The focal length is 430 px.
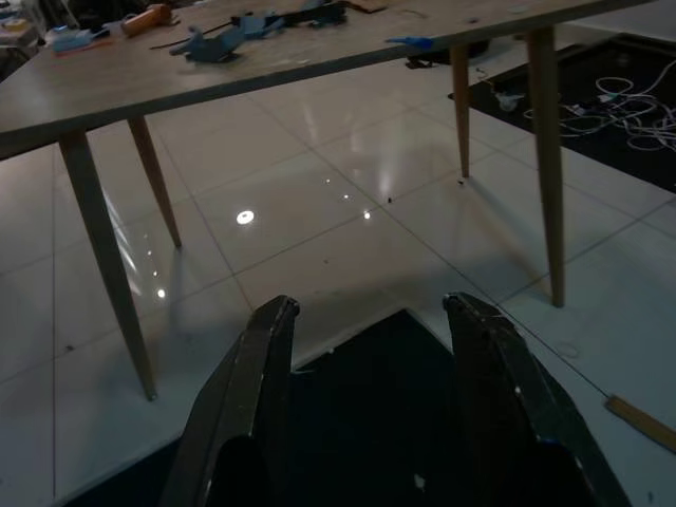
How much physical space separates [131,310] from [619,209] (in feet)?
4.383

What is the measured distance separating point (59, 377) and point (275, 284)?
0.582 meters

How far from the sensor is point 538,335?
100.1cm

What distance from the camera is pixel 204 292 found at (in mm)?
1240

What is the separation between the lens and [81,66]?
80.2 cm

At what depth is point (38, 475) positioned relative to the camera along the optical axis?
0.897 m

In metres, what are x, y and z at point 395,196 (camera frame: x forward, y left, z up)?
(1.460, -0.183, 0.189)

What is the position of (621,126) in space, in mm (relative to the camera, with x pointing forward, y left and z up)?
(1574, -1028, 465)

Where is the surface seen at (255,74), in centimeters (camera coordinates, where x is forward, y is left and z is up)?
(61.4, 12.3, 25.4)

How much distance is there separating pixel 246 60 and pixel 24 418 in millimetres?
960

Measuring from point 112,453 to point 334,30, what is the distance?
37.21 inches

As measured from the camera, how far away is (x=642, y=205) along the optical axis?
1.273 meters

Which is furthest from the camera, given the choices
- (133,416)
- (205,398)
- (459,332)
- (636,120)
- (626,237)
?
(636,120)

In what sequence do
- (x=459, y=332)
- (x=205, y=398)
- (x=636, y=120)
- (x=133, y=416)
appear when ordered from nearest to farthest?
(x=205, y=398) → (x=459, y=332) → (x=133, y=416) → (x=636, y=120)

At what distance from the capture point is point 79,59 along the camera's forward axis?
842 mm

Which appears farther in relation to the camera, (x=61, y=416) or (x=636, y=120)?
(x=636, y=120)

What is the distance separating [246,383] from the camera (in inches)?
2.99

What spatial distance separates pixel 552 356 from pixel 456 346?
3.223 ft

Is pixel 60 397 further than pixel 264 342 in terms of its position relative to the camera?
Yes

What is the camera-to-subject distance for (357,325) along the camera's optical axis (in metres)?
1.082

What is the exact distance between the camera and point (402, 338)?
103.2cm

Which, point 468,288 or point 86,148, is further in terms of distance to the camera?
point 468,288

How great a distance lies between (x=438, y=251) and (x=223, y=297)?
2.050 feet
